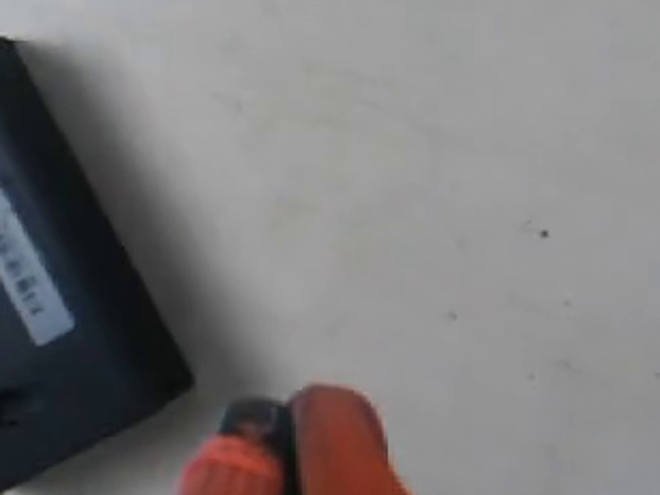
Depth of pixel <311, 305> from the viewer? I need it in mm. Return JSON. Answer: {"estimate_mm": 212}
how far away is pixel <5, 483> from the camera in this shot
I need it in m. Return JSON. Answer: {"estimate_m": 0.202}
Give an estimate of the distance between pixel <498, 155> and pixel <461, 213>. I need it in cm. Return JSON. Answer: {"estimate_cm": 1.3}
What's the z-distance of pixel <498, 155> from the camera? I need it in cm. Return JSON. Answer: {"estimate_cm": 20.1}
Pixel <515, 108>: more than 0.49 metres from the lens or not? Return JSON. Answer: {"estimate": false}
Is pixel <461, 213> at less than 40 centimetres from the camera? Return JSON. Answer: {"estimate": true}
